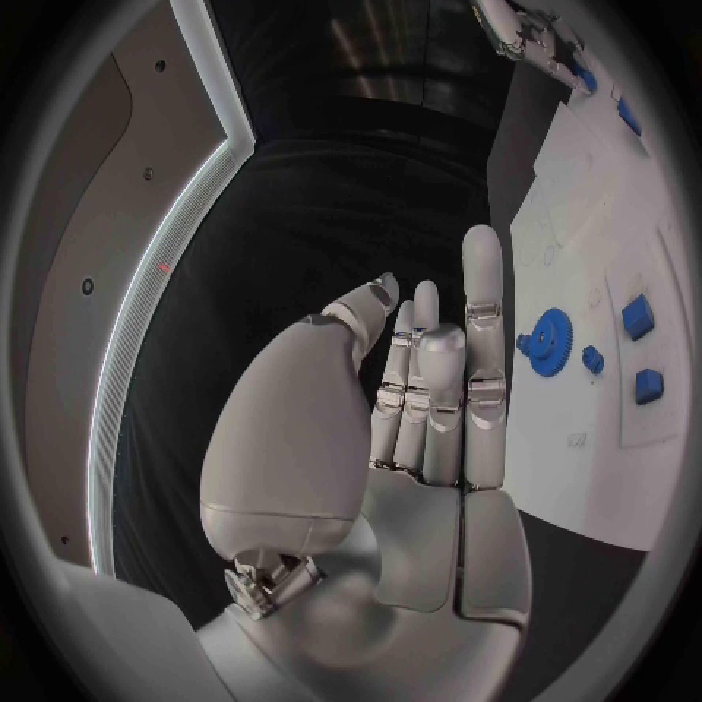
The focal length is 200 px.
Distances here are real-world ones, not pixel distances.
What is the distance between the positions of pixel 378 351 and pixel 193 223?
1.411m

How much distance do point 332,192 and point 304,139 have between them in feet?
2.050

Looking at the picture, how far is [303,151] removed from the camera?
0.972 m

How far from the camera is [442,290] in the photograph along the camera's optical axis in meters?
0.622

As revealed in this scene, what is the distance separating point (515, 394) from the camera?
21.8cm

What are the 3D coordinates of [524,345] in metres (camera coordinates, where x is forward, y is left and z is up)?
(0.189, -0.207, 0.007)

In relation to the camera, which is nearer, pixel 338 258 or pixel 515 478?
pixel 515 478

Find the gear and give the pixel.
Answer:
[550, 344]

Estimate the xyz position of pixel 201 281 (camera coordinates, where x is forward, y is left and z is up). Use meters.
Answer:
(0.840, 0.804, 0.302)

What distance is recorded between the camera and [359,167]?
841mm

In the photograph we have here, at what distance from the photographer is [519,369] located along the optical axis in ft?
0.722

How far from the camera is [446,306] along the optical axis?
0.603 m

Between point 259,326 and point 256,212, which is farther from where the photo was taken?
point 256,212

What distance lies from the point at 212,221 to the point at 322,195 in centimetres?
76.6

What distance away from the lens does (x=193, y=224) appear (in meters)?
0.981

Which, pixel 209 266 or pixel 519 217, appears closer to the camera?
pixel 519 217

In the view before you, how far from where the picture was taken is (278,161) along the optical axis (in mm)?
994

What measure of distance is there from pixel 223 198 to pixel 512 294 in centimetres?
158.3
